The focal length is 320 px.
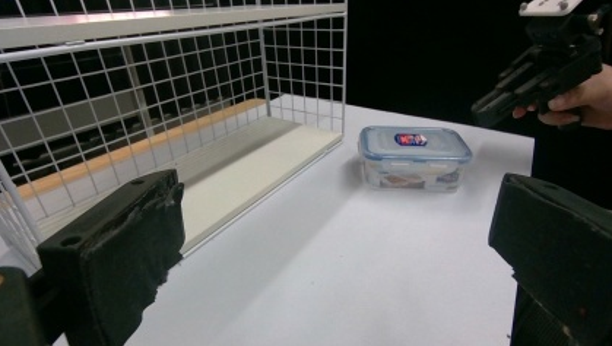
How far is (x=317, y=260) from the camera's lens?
289mm

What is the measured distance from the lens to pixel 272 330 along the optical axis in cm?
23.1

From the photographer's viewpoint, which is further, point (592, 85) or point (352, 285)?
point (592, 85)

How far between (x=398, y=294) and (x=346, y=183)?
17.3cm

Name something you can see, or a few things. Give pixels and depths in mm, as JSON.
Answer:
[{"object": "container", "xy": [414, 154], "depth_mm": 359}]

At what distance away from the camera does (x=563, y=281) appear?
69 mm

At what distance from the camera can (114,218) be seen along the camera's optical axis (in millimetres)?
64

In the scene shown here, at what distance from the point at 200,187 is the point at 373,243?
208 mm

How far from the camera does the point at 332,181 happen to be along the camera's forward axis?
407mm

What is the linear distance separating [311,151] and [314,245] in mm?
181

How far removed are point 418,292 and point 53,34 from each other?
306 millimetres

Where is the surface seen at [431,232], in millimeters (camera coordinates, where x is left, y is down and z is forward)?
(-126, 60, 317)

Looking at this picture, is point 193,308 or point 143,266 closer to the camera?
point 143,266

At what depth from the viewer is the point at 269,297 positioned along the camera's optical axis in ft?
0.84

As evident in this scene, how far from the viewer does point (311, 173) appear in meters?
0.43

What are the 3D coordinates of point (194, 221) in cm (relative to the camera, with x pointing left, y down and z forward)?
(11.3, 4.9, 32.2)

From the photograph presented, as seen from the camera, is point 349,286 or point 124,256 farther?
point 349,286

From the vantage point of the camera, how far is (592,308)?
63 mm
